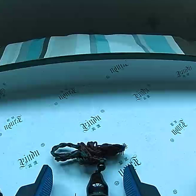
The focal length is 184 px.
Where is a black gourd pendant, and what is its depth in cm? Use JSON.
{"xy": [97, 194], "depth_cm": 11.0}
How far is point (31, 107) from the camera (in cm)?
17.4
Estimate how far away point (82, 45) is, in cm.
24.8
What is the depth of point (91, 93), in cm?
18.0
